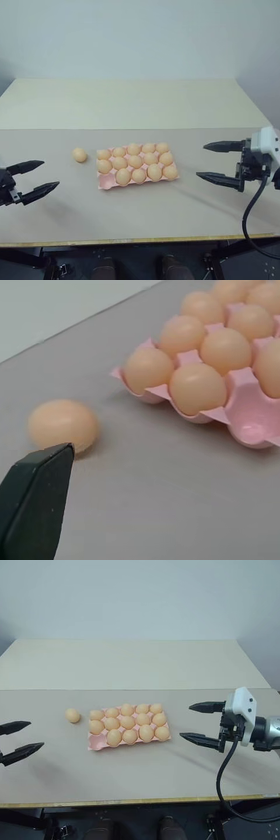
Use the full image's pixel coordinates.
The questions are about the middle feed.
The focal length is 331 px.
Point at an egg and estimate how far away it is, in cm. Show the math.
Location: (63, 423)
Opposite edges: (28, 419), (99, 432)
Size in the image = √((99 - 28)² + (432 - 419)²) = 72 px
Physical size ≈ 4.6 cm
Depth = focal length × physical size / size in the image = 331 × 4.6 / 72 = 21.1 cm
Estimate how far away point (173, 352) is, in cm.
25.7
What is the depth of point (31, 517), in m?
0.07
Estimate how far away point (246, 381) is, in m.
0.23
